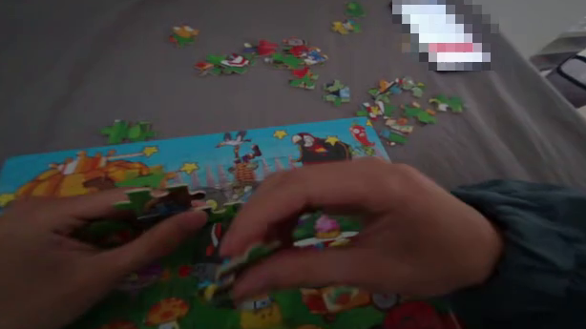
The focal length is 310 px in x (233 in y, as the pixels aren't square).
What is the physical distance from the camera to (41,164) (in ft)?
0.810

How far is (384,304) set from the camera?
0.232m

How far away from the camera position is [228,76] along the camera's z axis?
0.294 m

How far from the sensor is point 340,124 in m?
0.288

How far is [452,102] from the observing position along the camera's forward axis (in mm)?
314

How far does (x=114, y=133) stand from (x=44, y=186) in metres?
0.068

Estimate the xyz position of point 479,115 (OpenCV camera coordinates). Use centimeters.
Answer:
(20.0, -6.9, 31.1)

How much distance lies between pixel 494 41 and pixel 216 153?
398 millimetres

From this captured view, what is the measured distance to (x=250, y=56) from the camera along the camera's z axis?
307 mm

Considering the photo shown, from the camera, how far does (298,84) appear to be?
11.83 inches

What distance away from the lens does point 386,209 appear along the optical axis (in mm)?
117

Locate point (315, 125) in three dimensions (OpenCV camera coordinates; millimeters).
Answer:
(22, -49, 285)

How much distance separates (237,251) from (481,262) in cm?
10.0

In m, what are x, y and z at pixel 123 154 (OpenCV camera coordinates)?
(-0.136, -0.013, 0.256)

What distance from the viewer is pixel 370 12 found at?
353 mm

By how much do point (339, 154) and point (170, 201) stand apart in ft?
0.501

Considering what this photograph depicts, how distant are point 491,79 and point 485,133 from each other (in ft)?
0.337

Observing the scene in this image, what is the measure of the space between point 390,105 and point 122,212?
0.257 meters
